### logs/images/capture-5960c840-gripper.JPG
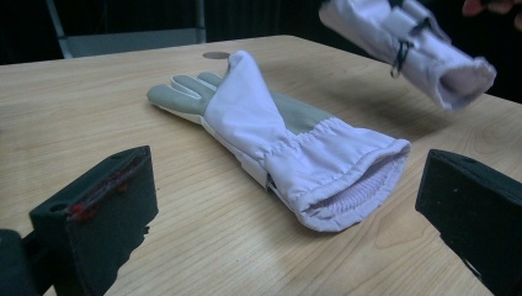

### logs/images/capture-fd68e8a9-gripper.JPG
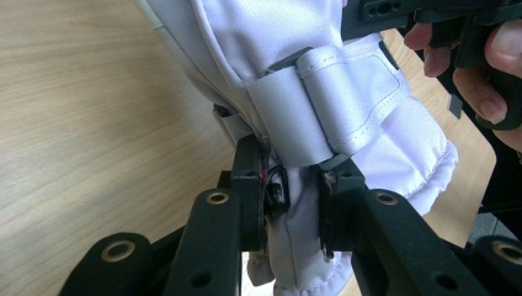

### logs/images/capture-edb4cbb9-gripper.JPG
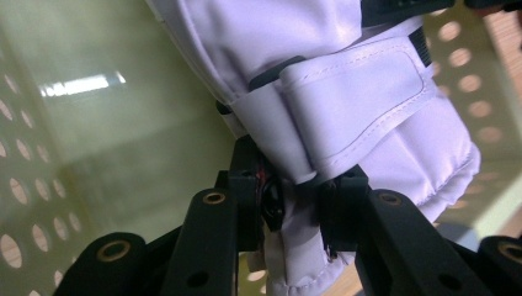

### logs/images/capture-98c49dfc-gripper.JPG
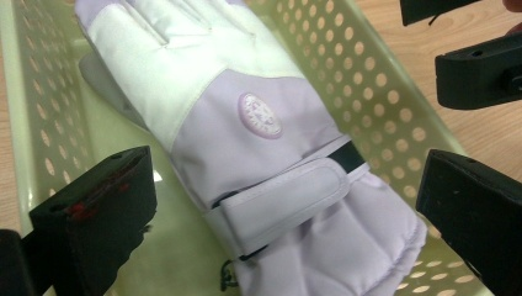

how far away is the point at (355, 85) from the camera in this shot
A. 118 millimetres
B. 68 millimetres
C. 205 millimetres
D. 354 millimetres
C
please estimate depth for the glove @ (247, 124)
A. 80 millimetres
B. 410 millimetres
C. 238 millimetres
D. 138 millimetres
D
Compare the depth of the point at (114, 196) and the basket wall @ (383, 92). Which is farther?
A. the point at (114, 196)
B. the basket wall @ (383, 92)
B
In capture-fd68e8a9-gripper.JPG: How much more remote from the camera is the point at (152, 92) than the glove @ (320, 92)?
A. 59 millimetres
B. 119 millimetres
B
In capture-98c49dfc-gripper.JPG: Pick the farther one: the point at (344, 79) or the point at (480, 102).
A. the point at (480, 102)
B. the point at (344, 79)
B
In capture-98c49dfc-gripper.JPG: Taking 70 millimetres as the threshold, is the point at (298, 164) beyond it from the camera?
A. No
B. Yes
B
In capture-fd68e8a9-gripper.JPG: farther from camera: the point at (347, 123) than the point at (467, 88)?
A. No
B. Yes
A
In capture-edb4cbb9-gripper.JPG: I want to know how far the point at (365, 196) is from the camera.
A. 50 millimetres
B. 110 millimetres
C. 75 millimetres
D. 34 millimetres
C
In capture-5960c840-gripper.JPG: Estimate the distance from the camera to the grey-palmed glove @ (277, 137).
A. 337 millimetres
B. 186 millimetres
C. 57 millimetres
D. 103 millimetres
B
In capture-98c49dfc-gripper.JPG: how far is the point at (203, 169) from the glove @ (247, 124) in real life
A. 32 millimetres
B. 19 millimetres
A
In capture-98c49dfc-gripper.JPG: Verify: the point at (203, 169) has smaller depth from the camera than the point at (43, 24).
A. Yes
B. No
A
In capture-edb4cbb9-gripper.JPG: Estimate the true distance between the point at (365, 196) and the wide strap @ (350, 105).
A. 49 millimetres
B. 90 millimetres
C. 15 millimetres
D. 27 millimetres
D
